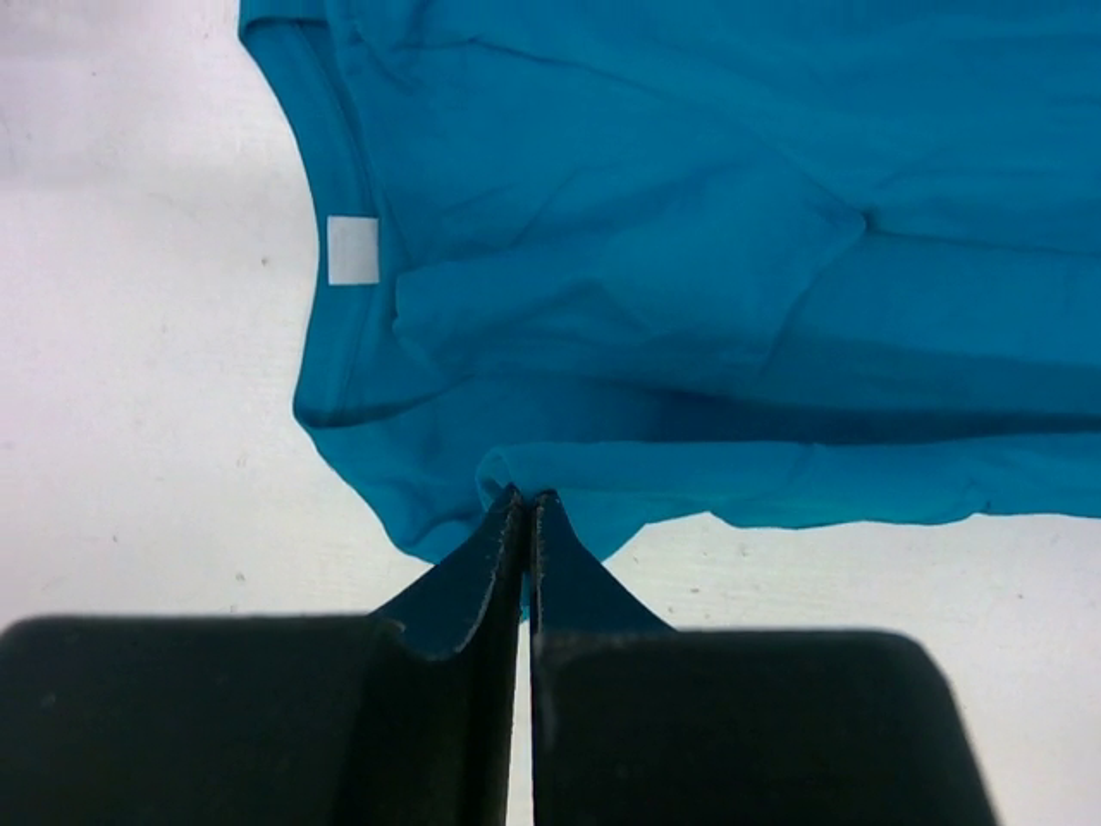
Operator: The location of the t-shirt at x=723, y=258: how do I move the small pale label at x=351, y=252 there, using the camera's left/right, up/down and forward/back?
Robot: 5.7 inches to the right / 0.2 inches down / 0.4 inches back.
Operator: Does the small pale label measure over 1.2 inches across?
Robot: No.
